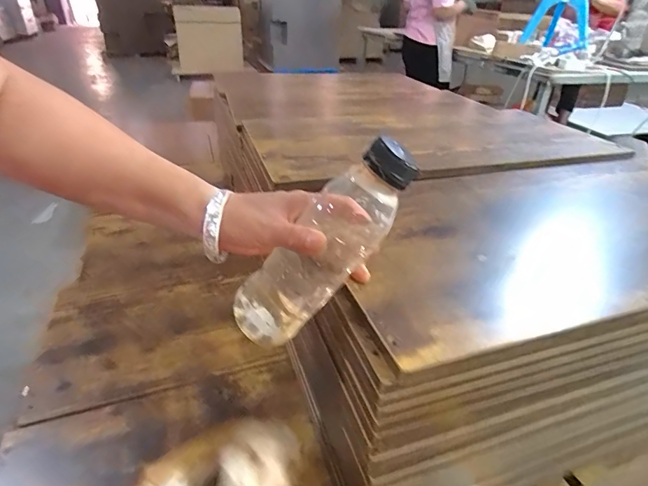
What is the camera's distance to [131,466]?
1.493 ft

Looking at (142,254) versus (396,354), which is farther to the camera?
(142,254)

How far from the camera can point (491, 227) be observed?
17.05 inches

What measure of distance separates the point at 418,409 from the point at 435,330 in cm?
5.7

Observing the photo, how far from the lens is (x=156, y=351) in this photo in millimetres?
593

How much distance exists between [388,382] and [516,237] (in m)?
0.23

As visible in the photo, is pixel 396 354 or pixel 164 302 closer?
pixel 396 354

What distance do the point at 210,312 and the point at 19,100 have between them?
41.9cm

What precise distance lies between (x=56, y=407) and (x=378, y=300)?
459 mm

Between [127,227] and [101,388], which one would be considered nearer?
[101,388]

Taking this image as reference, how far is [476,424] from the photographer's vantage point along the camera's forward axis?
322mm

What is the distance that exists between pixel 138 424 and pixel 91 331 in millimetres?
201

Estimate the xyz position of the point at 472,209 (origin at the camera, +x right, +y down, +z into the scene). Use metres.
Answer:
(0.175, -0.040, 0.473)

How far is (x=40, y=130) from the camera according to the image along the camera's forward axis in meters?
0.31

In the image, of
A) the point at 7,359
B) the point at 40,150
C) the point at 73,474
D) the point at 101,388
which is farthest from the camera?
the point at 7,359

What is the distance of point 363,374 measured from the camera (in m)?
0.29

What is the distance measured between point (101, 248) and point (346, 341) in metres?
0.70

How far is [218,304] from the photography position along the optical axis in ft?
2.24

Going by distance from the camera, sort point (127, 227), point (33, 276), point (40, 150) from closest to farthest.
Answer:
point (40, 150), point (127, 227), point (33, 276)

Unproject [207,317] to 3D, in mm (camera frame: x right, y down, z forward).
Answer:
(-189, 121, 654)

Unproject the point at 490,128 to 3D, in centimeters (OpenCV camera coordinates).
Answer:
(31.3, -21.6, 76.0)

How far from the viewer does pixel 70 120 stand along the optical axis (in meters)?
0.32

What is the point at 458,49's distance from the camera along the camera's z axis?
257.9 cm
